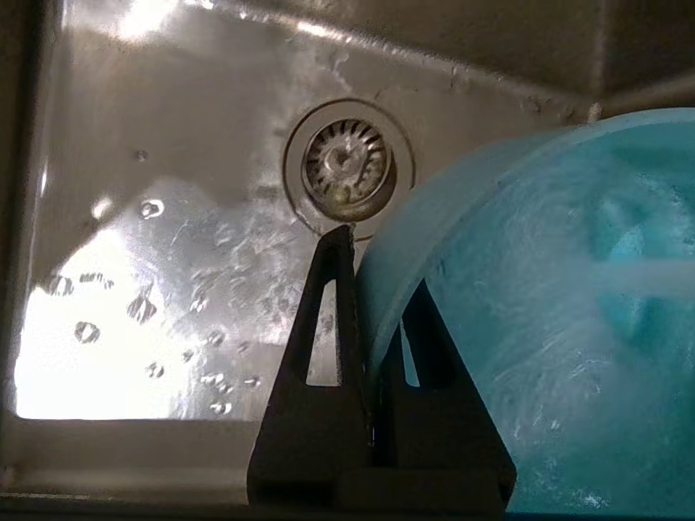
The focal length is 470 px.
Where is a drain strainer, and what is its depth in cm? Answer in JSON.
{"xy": [348, 165], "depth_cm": 37.6}
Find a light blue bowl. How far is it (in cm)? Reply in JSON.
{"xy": [625, 378], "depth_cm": 15.3}
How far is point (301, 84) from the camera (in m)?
0.354
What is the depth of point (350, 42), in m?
0.361
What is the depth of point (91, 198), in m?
0.317
